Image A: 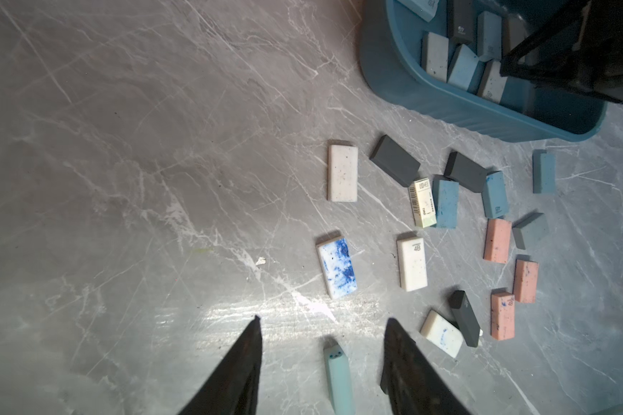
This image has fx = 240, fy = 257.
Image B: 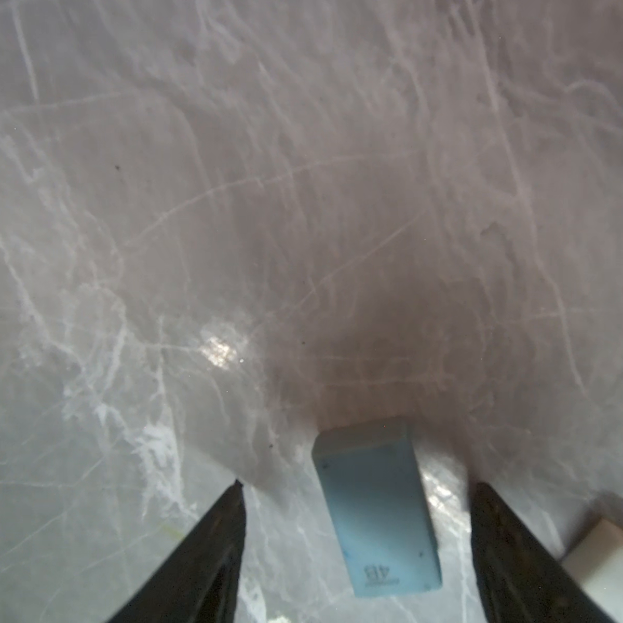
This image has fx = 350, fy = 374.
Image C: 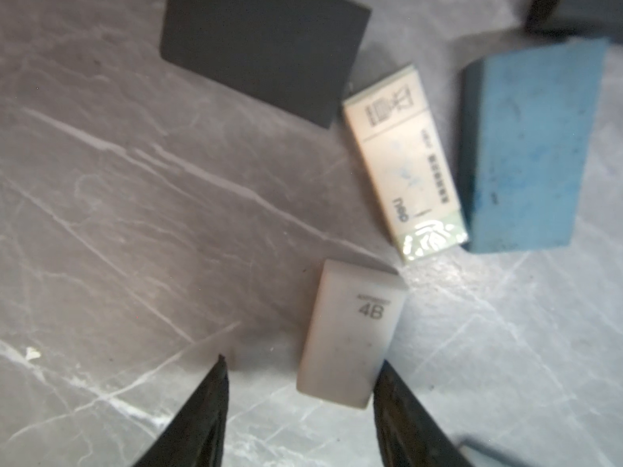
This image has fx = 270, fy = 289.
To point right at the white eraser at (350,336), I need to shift 1.5 cm to the right and 2.3 cm up.
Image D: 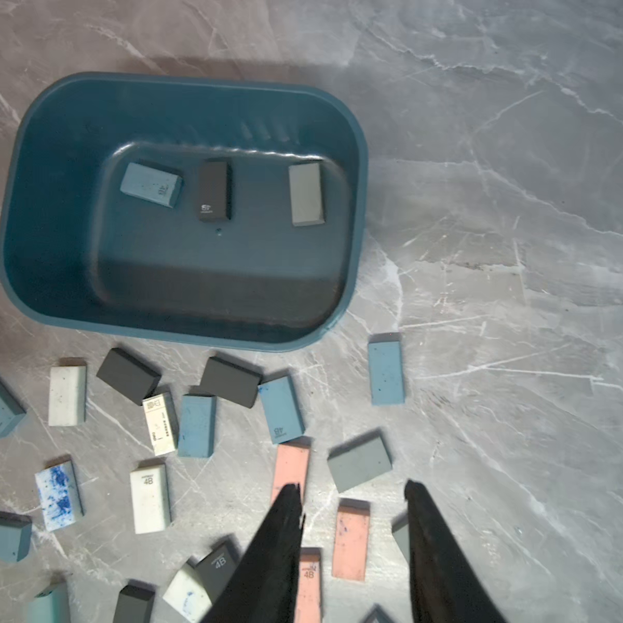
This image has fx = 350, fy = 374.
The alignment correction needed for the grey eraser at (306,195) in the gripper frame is 4.0 cm to the left and 3.6 cm up.
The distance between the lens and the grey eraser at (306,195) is 27.9 cm.
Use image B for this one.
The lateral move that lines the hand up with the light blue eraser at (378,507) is 0.4 cm to the right.
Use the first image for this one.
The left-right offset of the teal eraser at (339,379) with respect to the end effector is 1.1 cm to the right.
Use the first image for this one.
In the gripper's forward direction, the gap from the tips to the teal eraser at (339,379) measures 4.9 cm.
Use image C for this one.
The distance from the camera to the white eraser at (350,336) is 8.1 cm.
